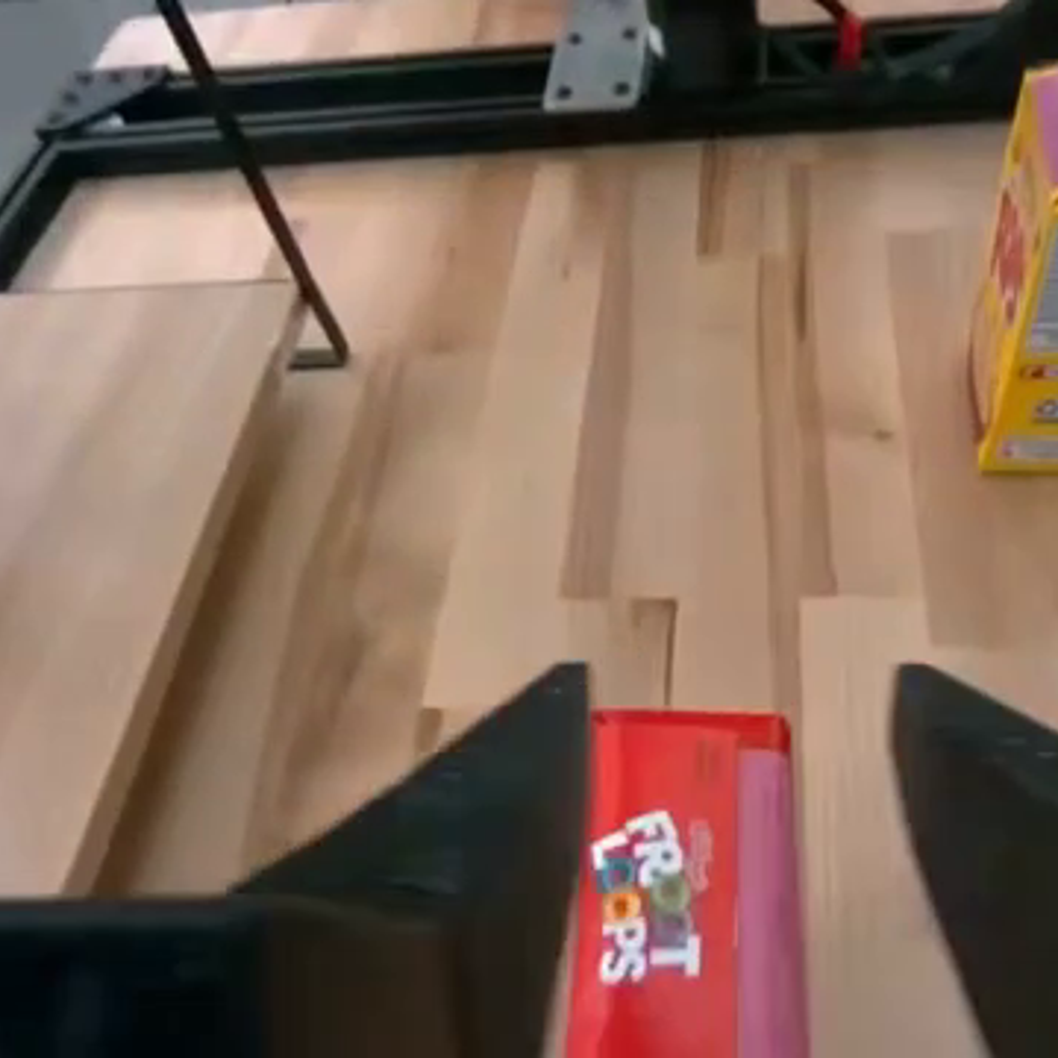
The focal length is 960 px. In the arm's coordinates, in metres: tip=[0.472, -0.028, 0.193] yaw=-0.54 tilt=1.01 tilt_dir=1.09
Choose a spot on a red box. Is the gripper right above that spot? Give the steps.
Red box: pixel (686, 880)
Going straight down, the gripper lands at: (756, 895)
Offset right in the image: about -0.013 m
Offset up in the image: about 0.002 m
Image right, in the arm's axes = (cos(yaw), sin(yaw)) = (cos(-0.54), sin(-0.54)) = (0.858, -0.514)
Image up, in the arm's axes = (-sin(yaw), cos(yaw)) = (0.514, 0.858)
Move = offset right * image right + offset up * image up = -0.013 * (0.858, -0.514) + 0.002 * (0.514, 0.858) = (-0.010, 0.008) m
New position = tip + move = (0.472, -0.028) + (-0.010, 0.008) = (0.462, -0.020) m
Distance to move = sqrt((-0.010)^2 + 0.008^2) = 0.013 m
Lined up (within 0.02 m)? 0.013 < 0.02, so yes
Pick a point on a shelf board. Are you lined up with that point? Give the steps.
Shelf board: pixel (7, 615)
Going straight down, the gripper lands at: (756, 895)
Offset right in the image: about -0.244 m
Offset up in the image: about 0.119 m
Image right, in the arm's axes = (cos(yaw), sin(yaw)) = (cos(-0.54), sin(-0.54)) = (0.858, -0.514)
Image up, in the arm's axes = (-sin(yaw), cos(yaw)) = (0.514, 0.858)
Move = offset right * image right + offset up * image up = -0.244 * (0.858, -0.514) + 0.119 * (0.514, 0.858) = (-0.148, 0.228) m
New position = tip + move = (0.472, -0.028) + (-0.148, 0.228) = (0.324, 0.200) m
Distance to move = sqrt((-0.148)^2 + 0.228^2) = 0.272 m
Lined up (within 0.02 m)? 0.272 >= 0.02, so no
